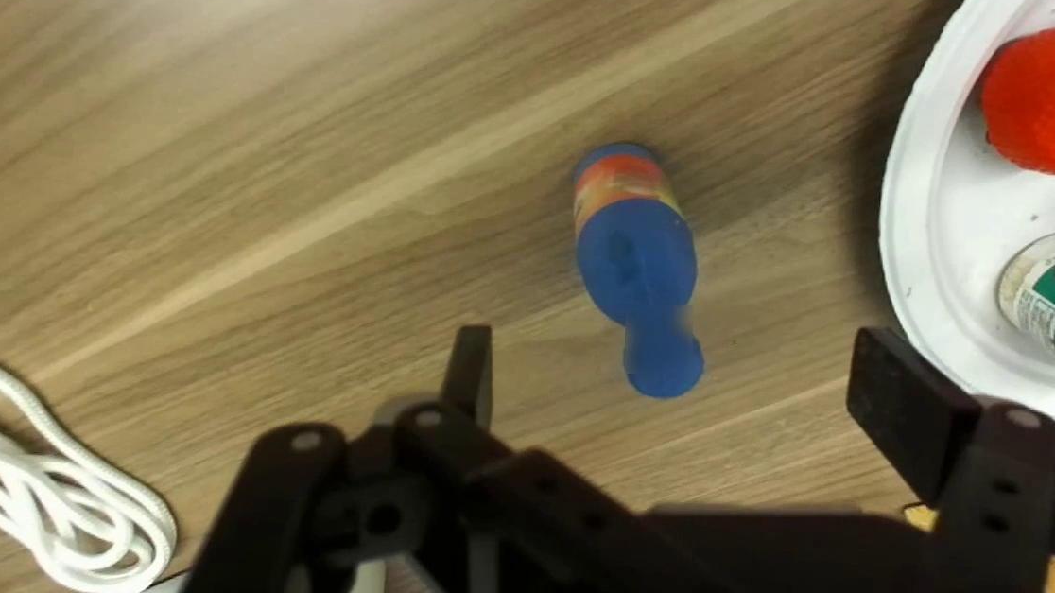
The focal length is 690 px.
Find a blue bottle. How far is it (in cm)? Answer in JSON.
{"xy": [635, 253], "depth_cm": 17.6}
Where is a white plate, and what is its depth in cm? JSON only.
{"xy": [909, 224], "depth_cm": 23.2}
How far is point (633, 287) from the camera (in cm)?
17.1
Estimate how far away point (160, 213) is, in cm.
25.5
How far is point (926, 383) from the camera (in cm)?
13.0
